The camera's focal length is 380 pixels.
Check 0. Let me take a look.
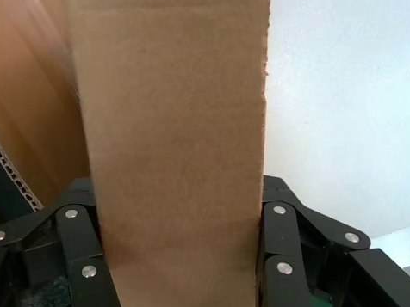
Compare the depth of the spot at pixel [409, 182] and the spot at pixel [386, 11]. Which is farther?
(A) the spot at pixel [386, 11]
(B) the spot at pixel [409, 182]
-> (B)
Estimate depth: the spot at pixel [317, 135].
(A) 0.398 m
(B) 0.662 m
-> (A)
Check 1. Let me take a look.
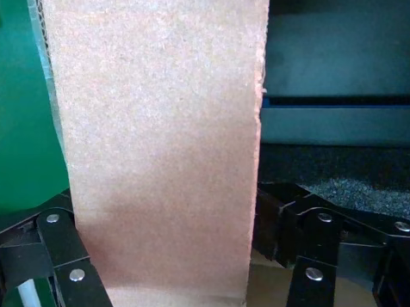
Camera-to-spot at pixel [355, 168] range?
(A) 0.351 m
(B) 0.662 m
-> (A)
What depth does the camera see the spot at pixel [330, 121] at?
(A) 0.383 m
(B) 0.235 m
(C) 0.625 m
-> (A)
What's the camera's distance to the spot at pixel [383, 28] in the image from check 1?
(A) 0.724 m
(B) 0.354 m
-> (B)
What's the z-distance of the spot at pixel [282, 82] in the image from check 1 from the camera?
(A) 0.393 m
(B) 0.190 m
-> (A)
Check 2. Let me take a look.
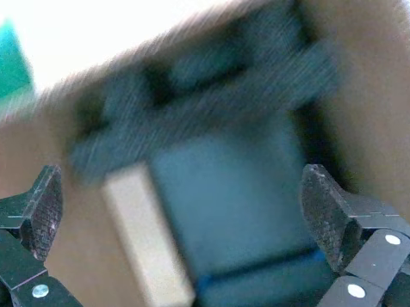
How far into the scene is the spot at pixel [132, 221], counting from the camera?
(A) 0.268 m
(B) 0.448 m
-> (B)
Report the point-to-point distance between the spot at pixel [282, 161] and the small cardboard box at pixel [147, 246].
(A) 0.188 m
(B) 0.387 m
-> (A)
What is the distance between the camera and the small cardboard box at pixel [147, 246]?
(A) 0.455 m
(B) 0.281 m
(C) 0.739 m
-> (A)
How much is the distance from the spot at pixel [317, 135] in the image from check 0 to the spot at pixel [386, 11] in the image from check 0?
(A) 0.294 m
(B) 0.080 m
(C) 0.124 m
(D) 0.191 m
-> (C)
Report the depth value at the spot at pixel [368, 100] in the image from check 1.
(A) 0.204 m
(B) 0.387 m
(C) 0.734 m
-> (B)
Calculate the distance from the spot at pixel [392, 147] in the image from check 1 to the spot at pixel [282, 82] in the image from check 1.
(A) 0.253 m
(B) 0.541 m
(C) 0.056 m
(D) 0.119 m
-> (D)
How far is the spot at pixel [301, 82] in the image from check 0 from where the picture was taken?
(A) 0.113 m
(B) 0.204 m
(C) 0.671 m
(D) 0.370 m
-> (D)
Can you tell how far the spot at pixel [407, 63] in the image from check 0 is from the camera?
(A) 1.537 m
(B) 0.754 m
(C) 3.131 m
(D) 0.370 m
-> (D)
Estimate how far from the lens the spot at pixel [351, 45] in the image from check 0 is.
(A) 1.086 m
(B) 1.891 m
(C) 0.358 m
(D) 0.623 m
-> (C)
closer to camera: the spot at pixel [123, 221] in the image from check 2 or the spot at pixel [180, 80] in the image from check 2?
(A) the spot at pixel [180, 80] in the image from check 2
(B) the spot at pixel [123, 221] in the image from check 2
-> (A)
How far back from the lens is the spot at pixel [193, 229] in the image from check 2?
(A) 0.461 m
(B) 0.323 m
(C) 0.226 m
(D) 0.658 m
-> (A)
